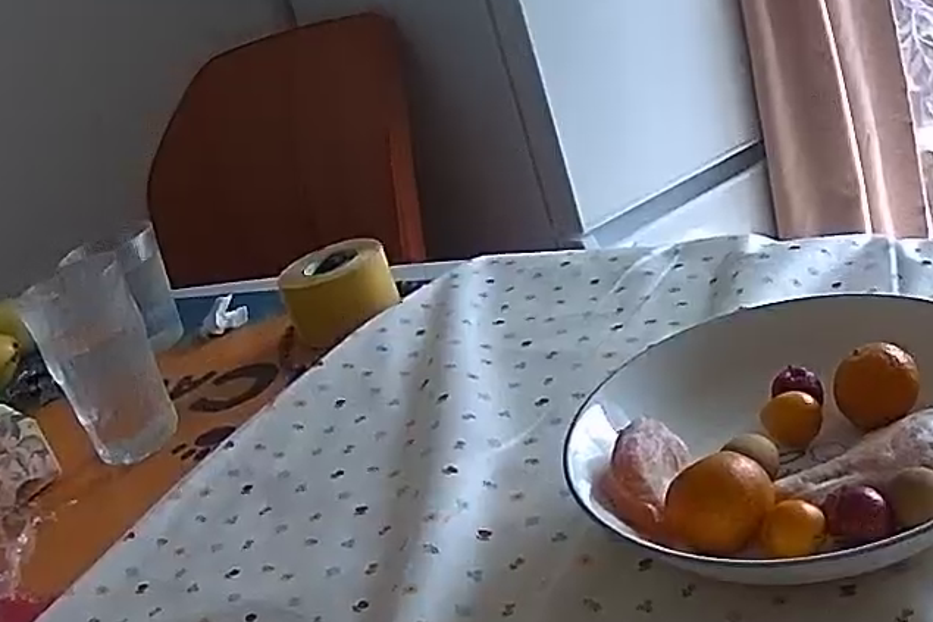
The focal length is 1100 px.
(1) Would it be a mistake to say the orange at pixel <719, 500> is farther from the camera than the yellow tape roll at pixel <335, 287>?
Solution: yes
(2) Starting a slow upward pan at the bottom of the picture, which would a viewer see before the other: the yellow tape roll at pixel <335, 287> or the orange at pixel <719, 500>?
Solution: the orange
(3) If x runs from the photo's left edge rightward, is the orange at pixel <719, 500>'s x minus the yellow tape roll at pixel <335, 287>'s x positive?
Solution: yes
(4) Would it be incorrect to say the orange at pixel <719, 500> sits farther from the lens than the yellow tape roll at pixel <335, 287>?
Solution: yes
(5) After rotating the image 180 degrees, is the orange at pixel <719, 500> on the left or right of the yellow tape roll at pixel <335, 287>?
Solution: left
